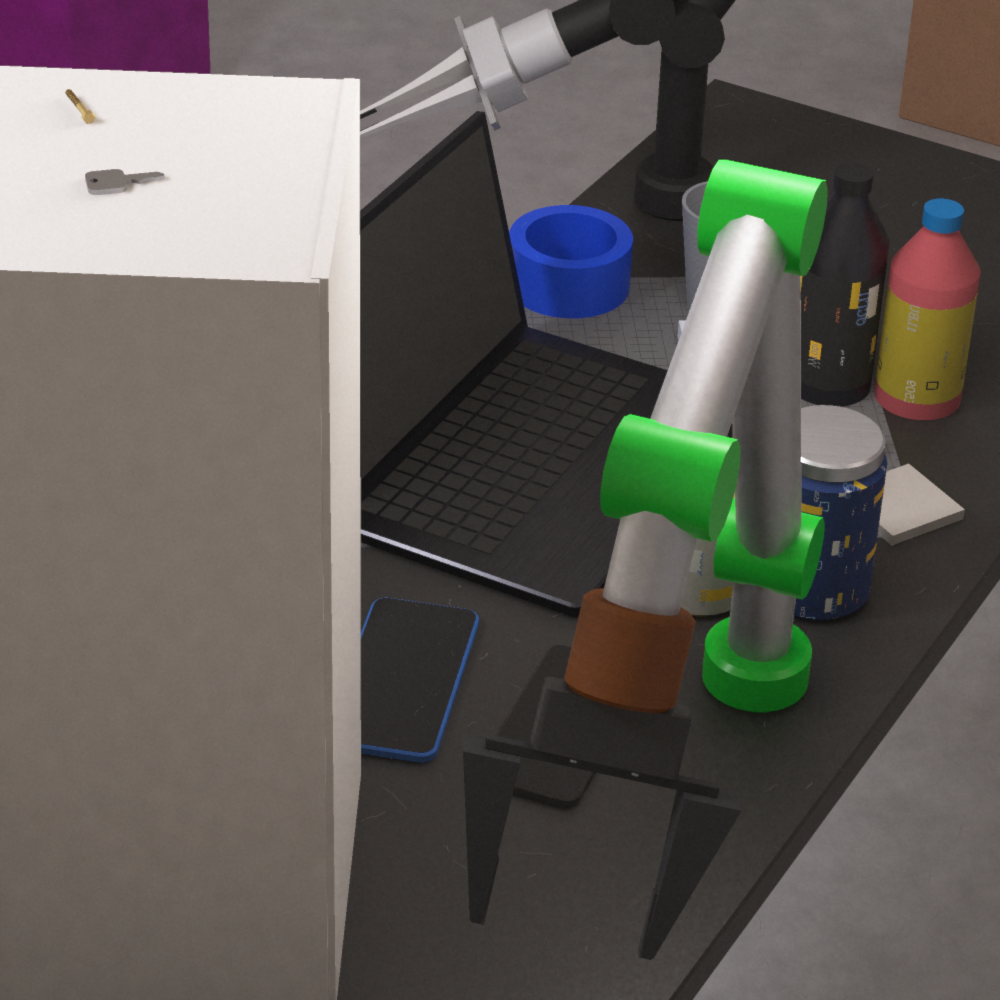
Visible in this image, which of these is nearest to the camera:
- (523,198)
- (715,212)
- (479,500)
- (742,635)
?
(715,212)

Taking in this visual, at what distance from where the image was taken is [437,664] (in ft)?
6.179

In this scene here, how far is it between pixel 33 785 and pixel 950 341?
2.910ft

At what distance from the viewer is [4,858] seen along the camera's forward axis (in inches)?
61.57

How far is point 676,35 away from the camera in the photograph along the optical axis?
90.16 inches

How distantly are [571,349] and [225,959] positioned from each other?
2.435 feet

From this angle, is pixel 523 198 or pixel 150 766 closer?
pixel 150 766

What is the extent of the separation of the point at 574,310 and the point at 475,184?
0.561 ft

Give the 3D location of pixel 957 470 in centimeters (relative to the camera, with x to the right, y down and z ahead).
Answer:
(35.0, -2.3, 210.1)

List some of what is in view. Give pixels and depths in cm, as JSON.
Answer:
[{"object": "bottle", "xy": [844, 294], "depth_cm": 210.4}, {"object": "bolt", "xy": [80, 107], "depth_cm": 145.8}]

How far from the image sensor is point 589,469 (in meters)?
2.067

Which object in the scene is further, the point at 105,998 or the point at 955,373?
the point at 955,373

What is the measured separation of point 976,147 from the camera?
164.69 inches

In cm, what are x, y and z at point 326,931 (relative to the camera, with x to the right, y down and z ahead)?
(-10.0, 25.0, 159.0)

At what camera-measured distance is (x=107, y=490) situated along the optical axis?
4.622 ft

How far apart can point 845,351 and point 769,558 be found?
0.384m

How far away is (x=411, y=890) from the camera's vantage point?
5.633ft

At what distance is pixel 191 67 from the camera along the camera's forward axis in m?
4.134
